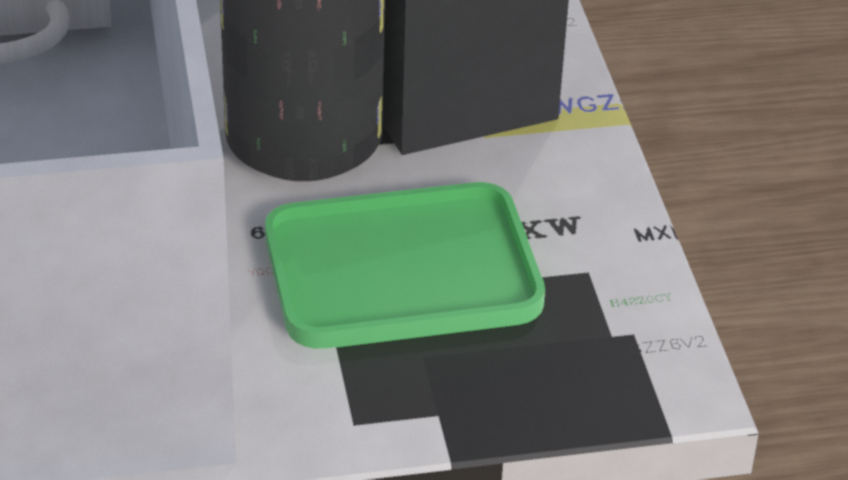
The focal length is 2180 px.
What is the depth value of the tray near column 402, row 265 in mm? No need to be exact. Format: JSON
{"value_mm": 1042}
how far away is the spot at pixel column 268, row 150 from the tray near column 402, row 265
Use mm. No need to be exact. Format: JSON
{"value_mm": 93}
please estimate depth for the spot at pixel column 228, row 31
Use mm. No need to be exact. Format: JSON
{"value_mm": 1049}
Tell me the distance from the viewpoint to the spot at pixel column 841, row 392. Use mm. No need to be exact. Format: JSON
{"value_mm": 2232}
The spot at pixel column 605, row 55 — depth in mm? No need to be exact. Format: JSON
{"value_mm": 2661}
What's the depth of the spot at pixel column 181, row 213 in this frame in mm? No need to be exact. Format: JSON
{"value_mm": 849}
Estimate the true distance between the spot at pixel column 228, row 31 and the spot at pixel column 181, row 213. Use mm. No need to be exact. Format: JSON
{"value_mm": 220}
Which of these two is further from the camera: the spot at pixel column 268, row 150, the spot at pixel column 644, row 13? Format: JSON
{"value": "spot at pixel column 644, row 13"}
